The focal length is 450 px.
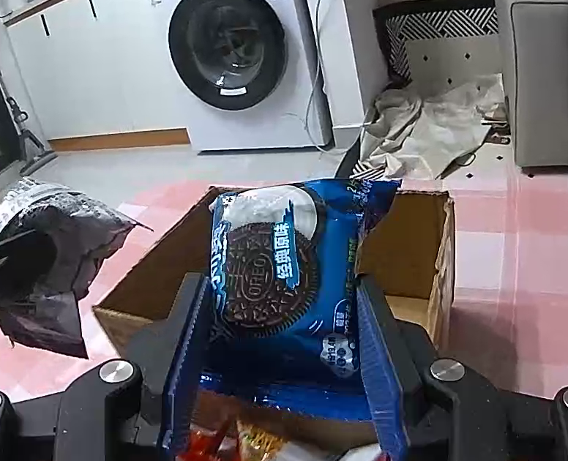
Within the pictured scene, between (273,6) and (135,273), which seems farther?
(273,6)

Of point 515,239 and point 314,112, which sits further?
point 314,112

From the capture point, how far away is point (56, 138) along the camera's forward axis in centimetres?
310.2

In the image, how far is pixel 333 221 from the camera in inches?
4.74

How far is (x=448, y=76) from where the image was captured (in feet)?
8.52

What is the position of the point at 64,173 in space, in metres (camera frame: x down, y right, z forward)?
(-0.358, -1.507, 2.804)

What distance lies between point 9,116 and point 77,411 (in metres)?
3.42

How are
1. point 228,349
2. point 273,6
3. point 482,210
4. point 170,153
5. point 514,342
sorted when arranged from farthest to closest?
point 170,153, point 273,6, point 482,210, point 514,342, point 228,349

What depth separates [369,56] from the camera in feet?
7.84

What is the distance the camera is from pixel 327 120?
2.40 metres

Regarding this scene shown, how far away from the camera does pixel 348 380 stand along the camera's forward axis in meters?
0.11

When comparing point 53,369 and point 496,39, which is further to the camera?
point 496,39

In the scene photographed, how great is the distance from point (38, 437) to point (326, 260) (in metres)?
0.08

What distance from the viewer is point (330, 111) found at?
233.7cm

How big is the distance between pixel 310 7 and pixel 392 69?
2.845 ft

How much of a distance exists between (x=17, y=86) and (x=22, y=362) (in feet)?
10.23

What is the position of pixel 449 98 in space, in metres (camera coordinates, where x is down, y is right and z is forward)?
(-0.770, 0.998, 2.478)

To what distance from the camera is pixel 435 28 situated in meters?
2.46

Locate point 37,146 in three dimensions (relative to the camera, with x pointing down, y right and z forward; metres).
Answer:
(-0.593, -1.874, 3.006)

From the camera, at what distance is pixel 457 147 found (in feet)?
6.66

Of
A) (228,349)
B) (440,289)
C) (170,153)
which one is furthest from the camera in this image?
(170,153)

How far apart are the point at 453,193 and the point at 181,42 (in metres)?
2.06

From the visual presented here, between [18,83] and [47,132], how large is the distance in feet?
1.51
